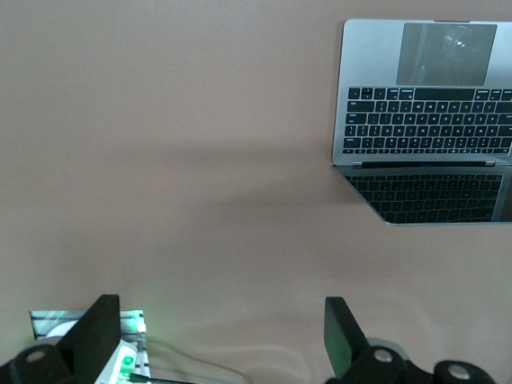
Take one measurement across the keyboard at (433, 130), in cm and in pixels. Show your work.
Real size ≈ 10.0 cm
Edges: (433, 153), (434, 88)
Size in pixels = √((434 − 433)² + (153 − 88)²) = 65 px
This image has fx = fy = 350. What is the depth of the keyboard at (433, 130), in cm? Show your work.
Depth = focal length × real size / size in pixels = 350 × 10.0 / 65 = 53.8 cm
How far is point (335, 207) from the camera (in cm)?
57.0
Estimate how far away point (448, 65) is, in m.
0.502
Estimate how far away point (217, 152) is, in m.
0.528
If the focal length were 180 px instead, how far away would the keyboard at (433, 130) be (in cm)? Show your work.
Depth = focal length × real size / size in pixels = 180 × 10.0 / 65 = 27.7 cm
